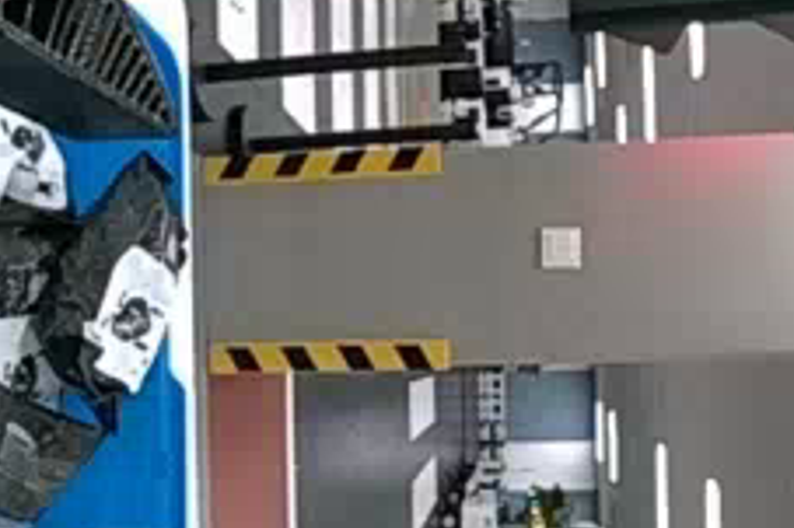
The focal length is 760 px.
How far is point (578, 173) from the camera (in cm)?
239.1
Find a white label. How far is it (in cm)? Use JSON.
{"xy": [127, 330], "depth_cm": 38.9}
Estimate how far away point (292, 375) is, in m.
3.503
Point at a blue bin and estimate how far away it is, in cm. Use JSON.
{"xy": [127, 487], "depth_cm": 43.7}
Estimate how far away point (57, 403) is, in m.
0.391
